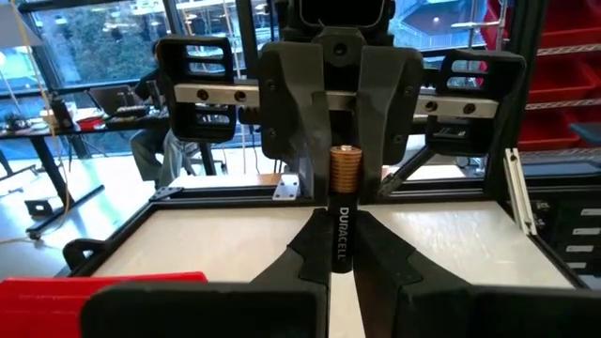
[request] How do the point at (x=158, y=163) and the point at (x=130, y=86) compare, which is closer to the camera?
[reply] point at (x=130, y=86)
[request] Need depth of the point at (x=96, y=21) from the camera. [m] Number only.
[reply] 3.12
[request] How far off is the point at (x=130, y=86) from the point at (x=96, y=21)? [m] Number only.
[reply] 1.55
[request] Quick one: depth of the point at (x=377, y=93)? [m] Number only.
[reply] 0.13
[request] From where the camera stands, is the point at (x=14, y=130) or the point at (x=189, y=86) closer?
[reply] point at (x=189, y=86)
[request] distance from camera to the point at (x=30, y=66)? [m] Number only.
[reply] 3.14
